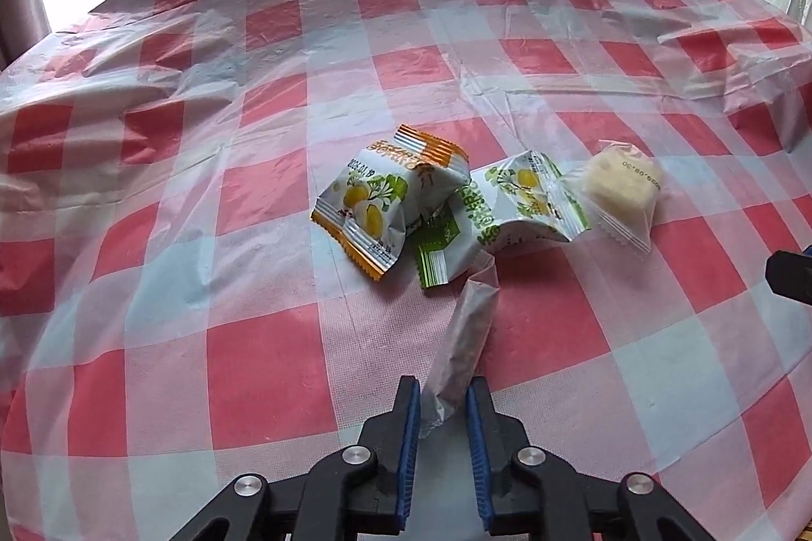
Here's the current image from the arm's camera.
From one end to the other, the orange-trimmed fruit packet seen at (389, 199) is roughly 7 cm.
In this image, the depth of the red-and-white checked plastic cloth seen at (261, 359) is roughly 13 cm.
Seen from the camera, the orange-trimmed fruit packet seen at (389, 199) lies at a depth of 14 cm.
Looking through the camera, the green-trimmed fruit packet seen at (505, 213) is about 14 cm away.
